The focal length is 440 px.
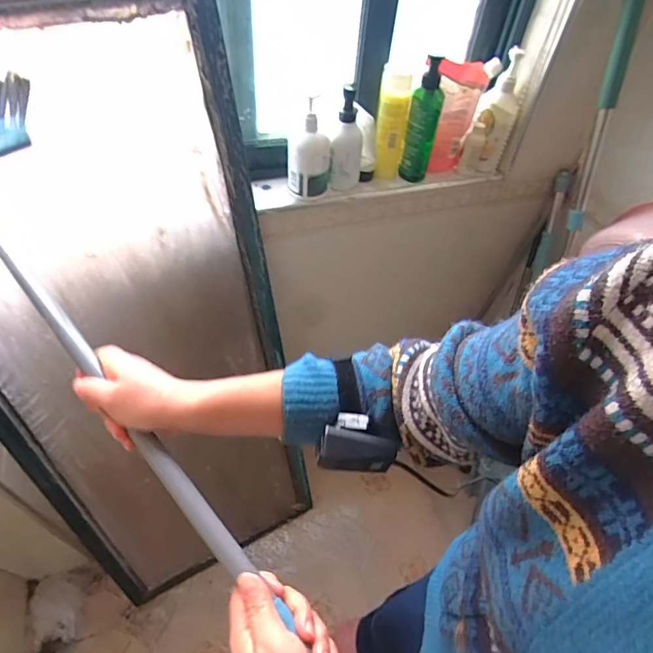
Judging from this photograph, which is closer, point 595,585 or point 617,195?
point 595,585

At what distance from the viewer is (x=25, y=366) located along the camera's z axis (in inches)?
29.73

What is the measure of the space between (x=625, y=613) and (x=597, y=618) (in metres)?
0.022

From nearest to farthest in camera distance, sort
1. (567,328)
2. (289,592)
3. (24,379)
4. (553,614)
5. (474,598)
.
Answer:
(567,328) → (553,614) → (289,592) → (474,598) → (24,379)

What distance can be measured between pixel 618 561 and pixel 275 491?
1.256 metres

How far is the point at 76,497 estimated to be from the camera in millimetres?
968

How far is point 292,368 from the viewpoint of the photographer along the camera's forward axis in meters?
0.426

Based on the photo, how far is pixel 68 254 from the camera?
71.9cm

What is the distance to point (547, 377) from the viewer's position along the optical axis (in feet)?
0.831

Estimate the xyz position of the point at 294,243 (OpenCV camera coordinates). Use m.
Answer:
(-0.068, -0.180, 0.958)

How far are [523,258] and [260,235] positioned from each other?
730 millimetres

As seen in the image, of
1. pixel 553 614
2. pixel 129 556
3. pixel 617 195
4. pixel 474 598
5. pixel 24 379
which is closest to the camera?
pixel 553 614

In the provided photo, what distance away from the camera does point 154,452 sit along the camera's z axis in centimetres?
38.6

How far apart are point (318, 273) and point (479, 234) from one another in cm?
42.2

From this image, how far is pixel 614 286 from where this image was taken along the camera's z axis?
22.5 centimetres

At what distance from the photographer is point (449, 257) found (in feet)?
3.692

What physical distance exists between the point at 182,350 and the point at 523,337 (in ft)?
2.417

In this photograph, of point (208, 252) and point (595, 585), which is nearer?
point (595, 585)

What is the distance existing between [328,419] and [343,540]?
1.125 metres

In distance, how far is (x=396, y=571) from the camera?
1.346 m

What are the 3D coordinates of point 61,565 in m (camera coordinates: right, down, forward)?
(-0.767, 0.693, 1.289)

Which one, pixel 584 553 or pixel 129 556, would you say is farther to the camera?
pixel 129 556

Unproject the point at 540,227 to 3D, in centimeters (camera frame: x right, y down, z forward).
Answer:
(55.2, -25.6, 114.9)
